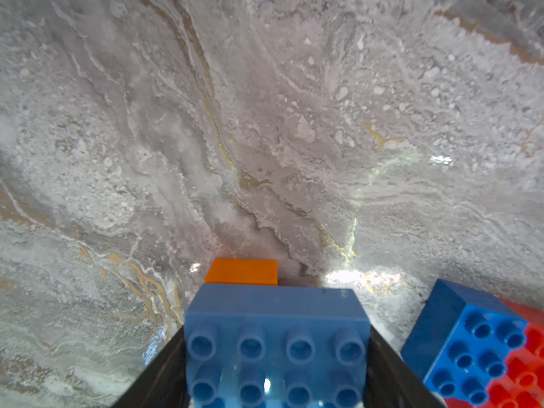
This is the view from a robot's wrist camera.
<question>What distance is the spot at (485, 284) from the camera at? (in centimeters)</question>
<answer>11.9 centimeters</answer>
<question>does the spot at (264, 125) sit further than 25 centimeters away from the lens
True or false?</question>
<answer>false</answer>
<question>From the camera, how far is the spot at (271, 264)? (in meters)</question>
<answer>0.113 meters</answer>
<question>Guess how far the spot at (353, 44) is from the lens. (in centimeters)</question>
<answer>9.2 centimeters</answer>
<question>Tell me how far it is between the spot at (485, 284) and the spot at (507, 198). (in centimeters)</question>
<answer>4.4 centimeters</answer>
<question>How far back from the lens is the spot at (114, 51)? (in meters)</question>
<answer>0.094 meters</answer>
